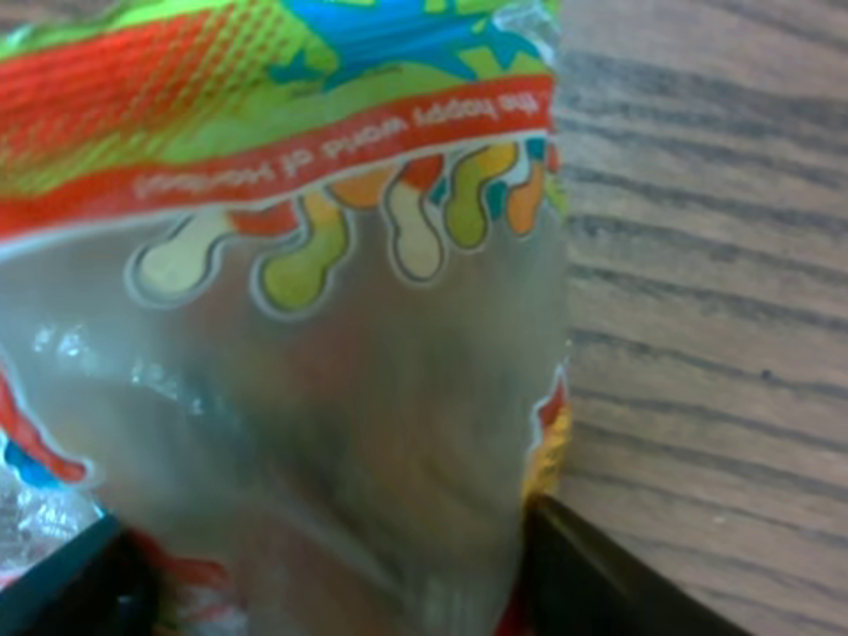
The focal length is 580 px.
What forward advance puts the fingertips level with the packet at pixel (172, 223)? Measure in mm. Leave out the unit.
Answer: 11
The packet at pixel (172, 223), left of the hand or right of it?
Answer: left
